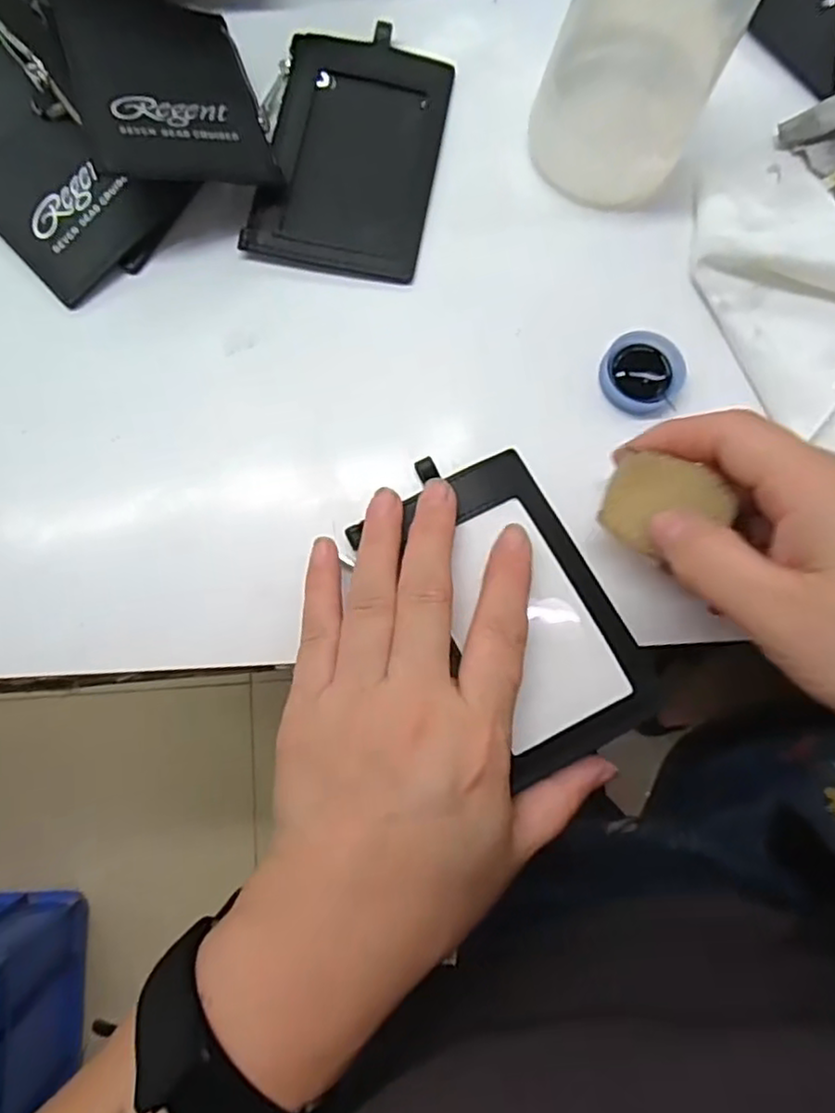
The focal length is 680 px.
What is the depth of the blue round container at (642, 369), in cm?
26.9
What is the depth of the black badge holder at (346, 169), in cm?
29.6
